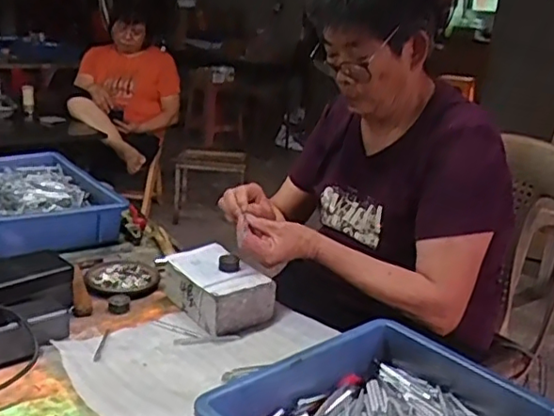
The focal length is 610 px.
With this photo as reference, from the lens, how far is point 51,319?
28.80 inches

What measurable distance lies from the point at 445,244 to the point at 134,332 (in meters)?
0.433

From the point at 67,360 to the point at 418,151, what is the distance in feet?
1.749

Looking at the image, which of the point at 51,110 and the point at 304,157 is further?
the point at 51,110

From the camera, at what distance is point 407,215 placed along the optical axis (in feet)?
3.000

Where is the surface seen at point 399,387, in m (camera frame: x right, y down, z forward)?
(0.135, 0.198, 0.680)

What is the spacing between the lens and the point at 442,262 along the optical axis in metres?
0.847

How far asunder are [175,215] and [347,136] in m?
1.777

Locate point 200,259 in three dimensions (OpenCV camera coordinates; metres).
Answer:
(-0.110, 0.074, 0.882)

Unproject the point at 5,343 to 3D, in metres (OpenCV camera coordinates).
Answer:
(-0.312, 0.155, 0.695)

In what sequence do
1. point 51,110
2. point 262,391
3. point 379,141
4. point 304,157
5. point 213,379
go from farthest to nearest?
point 51,110 > point 304,157 > point 379,141 > point 213,379 > point 262,391

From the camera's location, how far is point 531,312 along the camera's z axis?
6.111 ft

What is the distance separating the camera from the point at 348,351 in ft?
2.257

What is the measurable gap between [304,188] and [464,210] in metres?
0.306

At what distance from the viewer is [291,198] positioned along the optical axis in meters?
1.134

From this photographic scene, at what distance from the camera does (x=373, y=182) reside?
0.964 meters

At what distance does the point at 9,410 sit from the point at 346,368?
0.362 m

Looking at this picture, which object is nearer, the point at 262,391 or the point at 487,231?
the point at 262,391

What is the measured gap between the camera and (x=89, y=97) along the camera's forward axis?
7.010 feet

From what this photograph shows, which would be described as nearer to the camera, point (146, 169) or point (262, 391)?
point (262, 391)

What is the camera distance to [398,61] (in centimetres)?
83.3

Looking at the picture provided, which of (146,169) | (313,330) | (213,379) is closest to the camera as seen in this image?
(213,379)

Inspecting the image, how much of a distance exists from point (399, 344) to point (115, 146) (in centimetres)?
156.8
